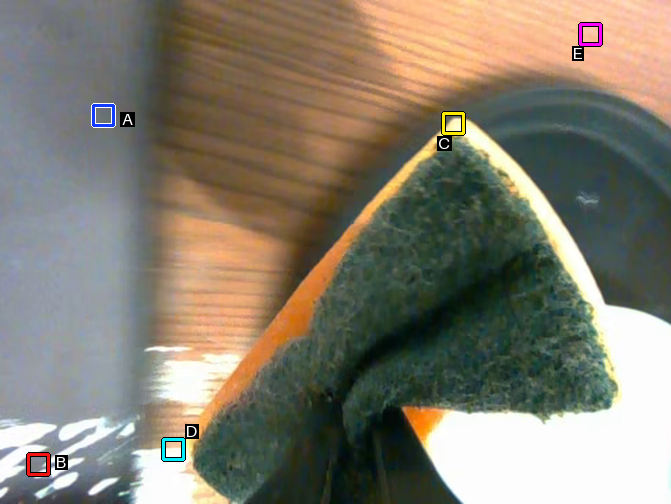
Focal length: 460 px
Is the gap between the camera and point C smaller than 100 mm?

no

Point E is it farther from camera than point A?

yes

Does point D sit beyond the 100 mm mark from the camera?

yes

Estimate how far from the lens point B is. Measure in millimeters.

Somewhere near 178 mm.

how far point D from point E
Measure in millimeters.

About 317 mm.

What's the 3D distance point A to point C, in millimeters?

157 mm

